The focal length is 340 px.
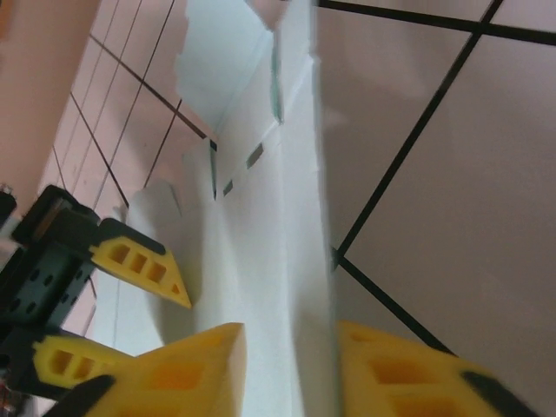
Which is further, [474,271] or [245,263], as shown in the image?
[245,263]

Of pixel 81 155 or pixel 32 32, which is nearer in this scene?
pixel 81 155

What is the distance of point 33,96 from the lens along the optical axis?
1.966 feet

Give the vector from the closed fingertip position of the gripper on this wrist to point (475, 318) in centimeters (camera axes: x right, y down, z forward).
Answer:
(6.0, -0.1, 1.4)

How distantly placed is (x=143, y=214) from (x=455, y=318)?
0.820 feet

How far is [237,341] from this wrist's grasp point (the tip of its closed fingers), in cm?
1.8

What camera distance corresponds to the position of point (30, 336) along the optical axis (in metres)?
0.170

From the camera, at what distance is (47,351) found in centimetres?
17.0

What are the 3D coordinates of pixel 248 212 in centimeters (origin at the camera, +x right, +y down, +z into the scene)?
(-1.6, 0.0, 19.2)

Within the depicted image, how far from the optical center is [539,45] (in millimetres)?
108

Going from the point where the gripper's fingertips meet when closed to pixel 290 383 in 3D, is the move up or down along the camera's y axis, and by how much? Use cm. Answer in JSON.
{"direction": "down", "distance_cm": 4.1}

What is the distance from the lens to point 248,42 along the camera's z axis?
212 mm

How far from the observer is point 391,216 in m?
0.133

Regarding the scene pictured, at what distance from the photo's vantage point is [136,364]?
68 mm

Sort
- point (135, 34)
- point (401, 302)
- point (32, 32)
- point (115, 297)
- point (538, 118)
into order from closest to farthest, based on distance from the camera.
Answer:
point (538, 118), point (401, 302), point (115, 297), point (135, 34), point (32, 32)

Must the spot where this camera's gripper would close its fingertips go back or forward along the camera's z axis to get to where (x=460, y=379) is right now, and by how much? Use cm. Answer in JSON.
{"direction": "back", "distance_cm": 3.3}

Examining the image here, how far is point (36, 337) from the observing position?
17.0 centimetres

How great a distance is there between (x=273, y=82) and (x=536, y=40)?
0.124 m

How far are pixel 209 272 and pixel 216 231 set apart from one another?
25 millimetres

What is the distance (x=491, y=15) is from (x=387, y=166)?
0.062 metres

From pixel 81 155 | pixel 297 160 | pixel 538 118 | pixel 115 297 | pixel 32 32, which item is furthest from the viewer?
pixel 32 32

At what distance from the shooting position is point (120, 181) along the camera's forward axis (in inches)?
13.51

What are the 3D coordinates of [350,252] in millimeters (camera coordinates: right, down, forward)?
(30, 17, 143)

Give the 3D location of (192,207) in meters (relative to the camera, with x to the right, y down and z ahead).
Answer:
(-0.059, -0.003, 0.237)

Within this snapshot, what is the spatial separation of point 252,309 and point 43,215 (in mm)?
127

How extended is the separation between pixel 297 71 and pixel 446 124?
87 millimetres

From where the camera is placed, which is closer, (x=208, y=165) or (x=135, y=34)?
(x=208, y=165)
